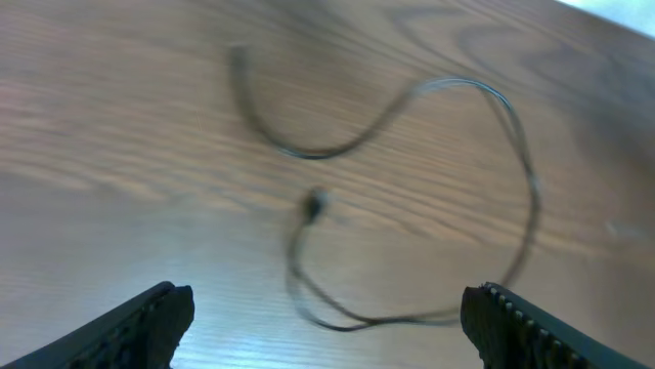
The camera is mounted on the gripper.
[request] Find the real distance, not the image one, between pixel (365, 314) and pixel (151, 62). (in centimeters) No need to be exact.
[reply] Approximately 33 centimeters.
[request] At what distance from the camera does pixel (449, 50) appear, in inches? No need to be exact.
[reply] About 16 inches.
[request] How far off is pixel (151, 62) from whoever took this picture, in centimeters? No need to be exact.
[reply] Looks like 31 centimeters.
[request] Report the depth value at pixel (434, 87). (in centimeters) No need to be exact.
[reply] It's 40 centimeters away.
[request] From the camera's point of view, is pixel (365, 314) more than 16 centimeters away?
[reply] yes
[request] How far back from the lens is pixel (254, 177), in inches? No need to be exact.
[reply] About 13 inches.
